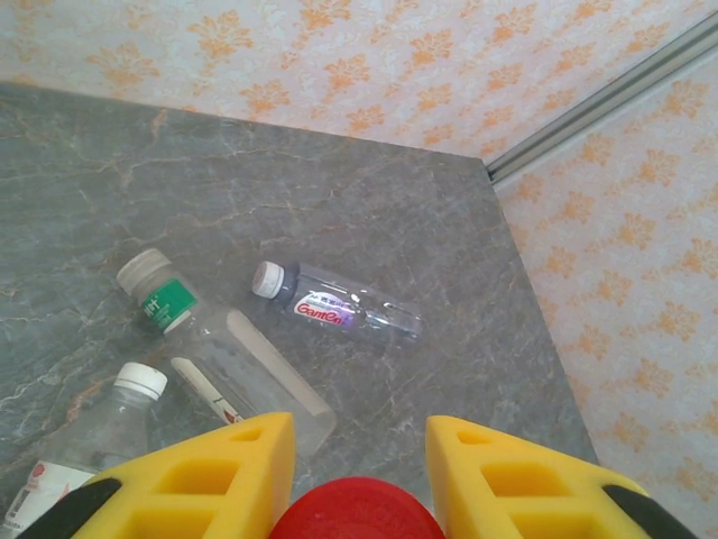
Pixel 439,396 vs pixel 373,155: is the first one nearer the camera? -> Yes
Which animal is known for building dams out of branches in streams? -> The beaver
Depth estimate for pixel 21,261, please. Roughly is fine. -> Approximately 33 centimetres.
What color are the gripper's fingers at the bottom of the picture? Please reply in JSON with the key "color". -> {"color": "yellow"}
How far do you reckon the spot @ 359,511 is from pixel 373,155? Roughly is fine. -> Around 58 centimetres.
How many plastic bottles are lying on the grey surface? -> Three bottles
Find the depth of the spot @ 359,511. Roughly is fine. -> 7 centimetres from the camera.
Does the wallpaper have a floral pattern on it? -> Yes, it does
